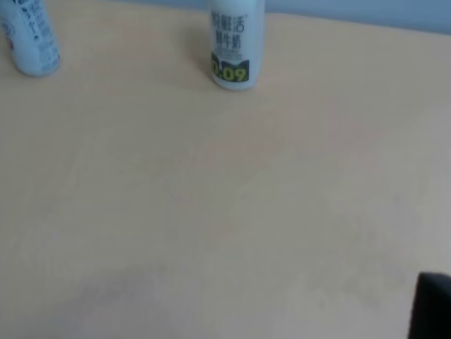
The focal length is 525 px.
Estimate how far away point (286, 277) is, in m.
0.440
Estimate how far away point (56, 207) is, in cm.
48.3
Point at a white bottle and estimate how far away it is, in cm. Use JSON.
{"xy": [235, 37], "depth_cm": 51.7}
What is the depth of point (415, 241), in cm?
46.1
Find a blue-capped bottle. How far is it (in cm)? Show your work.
Pixel: (26, 28)
Edges: (6, 34), (48, 17)
Apparent size = √((48 − 6)² + (34 − 17)²) = 45 px
Real size ≈ 4.6 cm
Depth = focal length × real size / apparent size = 525 × 4.6 / 45 = 53.7 cm
